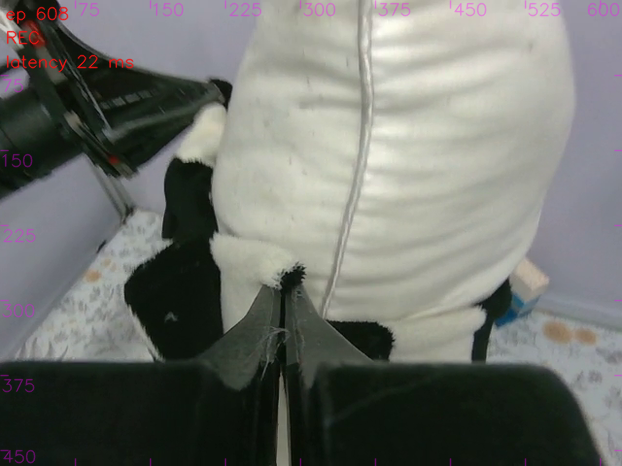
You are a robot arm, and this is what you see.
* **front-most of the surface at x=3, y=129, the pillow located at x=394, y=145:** the pillow located at x=394, y=145
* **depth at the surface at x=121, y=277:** 32.1 in
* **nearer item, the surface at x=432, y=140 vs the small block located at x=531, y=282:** the surface at x=432, y=140
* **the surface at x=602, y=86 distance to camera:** 18.3 in
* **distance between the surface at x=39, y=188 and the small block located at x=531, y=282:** 33.8 in
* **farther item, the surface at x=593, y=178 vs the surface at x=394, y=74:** the surface at x=593, y=178
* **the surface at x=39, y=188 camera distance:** 29.9 in
